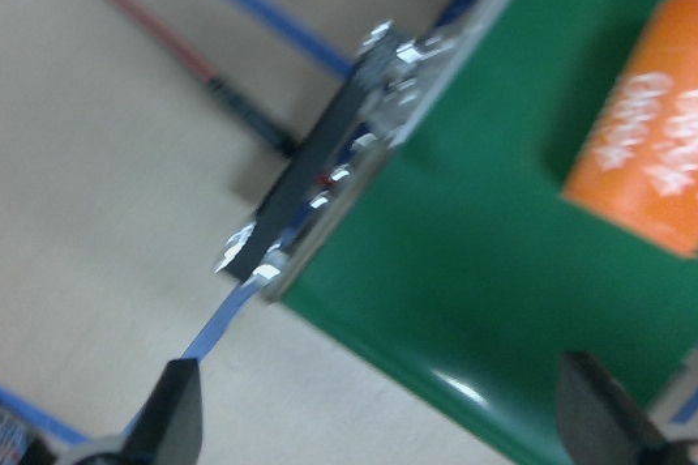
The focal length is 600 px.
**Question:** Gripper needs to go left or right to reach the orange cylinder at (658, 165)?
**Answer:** Right, no doubt.

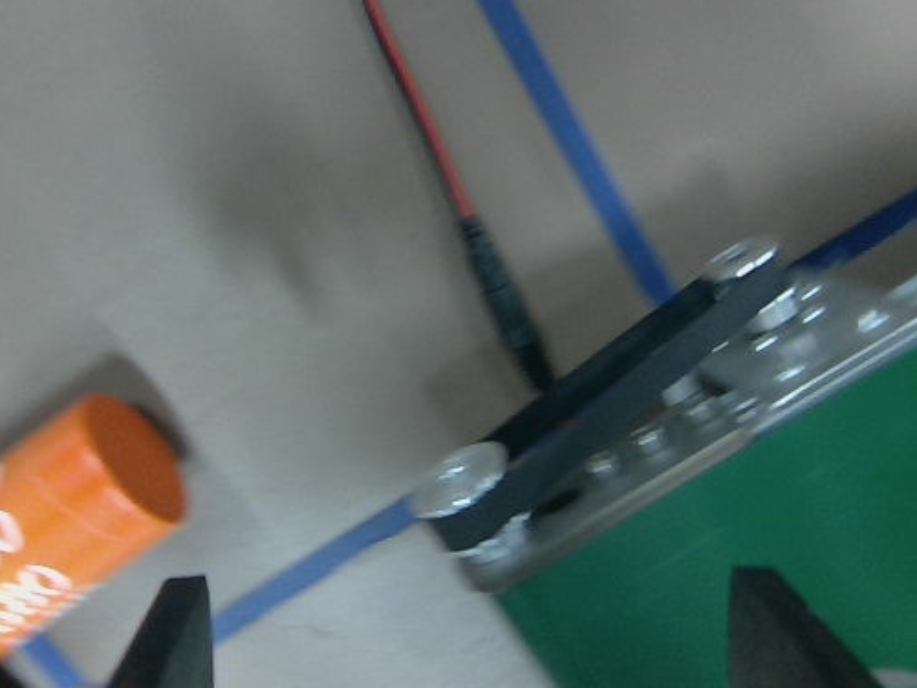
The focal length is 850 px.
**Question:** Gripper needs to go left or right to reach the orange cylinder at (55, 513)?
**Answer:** Left, no doubt.

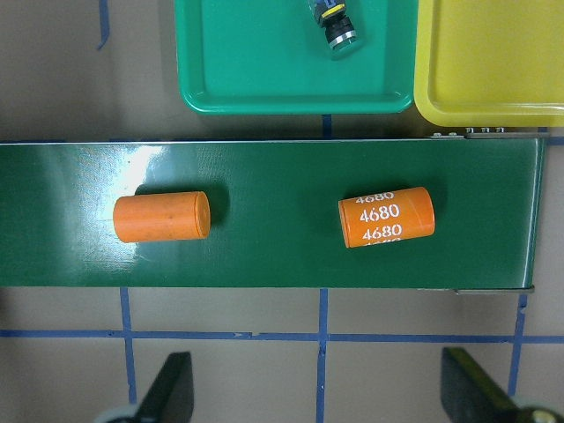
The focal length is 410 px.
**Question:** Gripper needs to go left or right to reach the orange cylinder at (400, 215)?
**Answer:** Right, no doubt.

